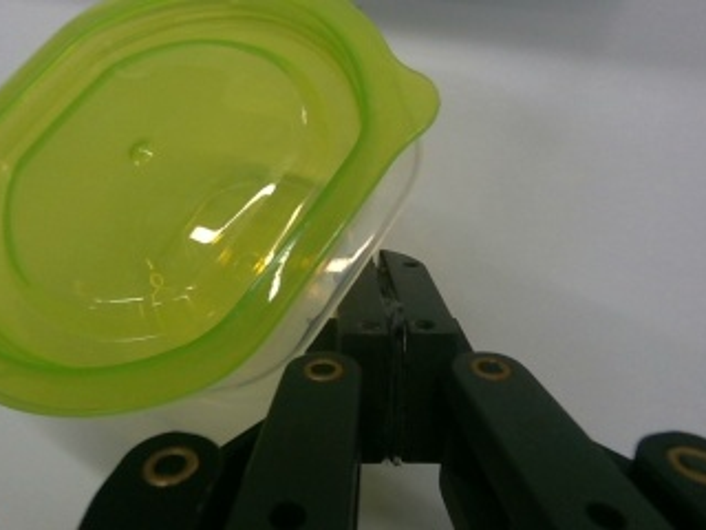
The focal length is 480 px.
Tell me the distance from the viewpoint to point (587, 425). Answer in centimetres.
About 11.4 centimetres.

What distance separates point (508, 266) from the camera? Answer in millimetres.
About 134 millimetres.

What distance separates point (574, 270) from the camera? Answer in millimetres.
About 130 millimetres.

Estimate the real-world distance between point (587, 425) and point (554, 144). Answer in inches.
About 3.2 inches.

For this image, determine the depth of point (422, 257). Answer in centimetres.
About 14.2 centimetres.

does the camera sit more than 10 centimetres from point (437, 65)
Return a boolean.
True

